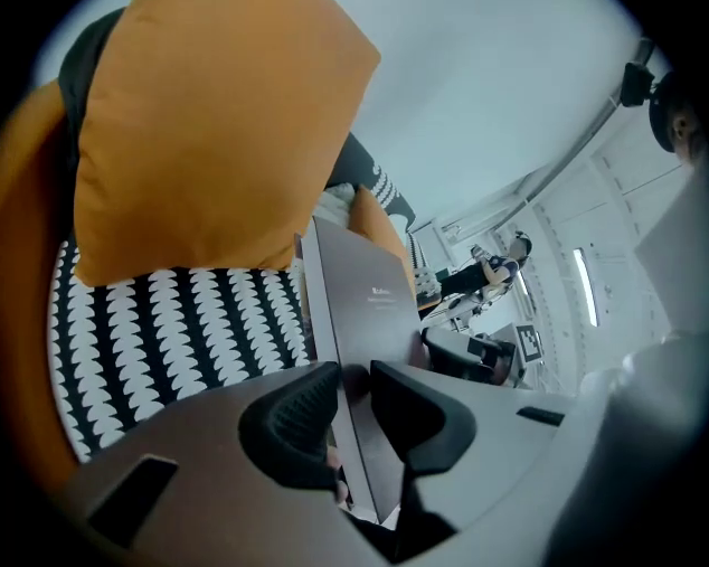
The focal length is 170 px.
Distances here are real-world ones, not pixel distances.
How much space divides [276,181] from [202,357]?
10.70 inches

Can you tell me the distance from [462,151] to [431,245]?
1.012 metres

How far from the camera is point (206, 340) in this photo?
0.201m

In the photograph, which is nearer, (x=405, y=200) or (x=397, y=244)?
(x=397, y=244)

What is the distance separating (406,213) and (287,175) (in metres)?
0.941

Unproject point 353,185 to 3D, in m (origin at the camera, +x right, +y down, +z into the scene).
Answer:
(-0.001, -0.336, 0.529)

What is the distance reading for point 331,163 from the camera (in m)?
0.239

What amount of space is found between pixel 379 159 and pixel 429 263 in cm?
127.9

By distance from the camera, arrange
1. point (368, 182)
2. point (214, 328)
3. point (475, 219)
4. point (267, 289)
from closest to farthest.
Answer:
1. point (214, 328)
2. point (267, 289)
3. point (368, 182)
4. point (475, 219)

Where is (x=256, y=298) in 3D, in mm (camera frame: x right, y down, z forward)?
(-188, 29, 300)

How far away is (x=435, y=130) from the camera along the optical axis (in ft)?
1.601

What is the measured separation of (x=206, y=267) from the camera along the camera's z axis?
234 mm

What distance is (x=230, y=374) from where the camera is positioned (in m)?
0.209

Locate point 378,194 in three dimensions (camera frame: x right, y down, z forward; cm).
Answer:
(10.2, -37.7, 66.1)

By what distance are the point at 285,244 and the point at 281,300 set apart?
121 mm

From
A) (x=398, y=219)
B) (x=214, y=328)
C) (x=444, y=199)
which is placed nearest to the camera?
(x=214, y=328)

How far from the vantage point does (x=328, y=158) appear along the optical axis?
226 millimetres

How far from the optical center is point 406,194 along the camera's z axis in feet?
2.972

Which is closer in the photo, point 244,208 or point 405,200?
point 244,208

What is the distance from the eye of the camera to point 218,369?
19.8 centimetres

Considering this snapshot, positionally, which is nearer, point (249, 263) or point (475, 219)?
point (249, 263)

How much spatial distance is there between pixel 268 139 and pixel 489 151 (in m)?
1.230

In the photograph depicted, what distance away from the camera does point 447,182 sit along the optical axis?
942 mm
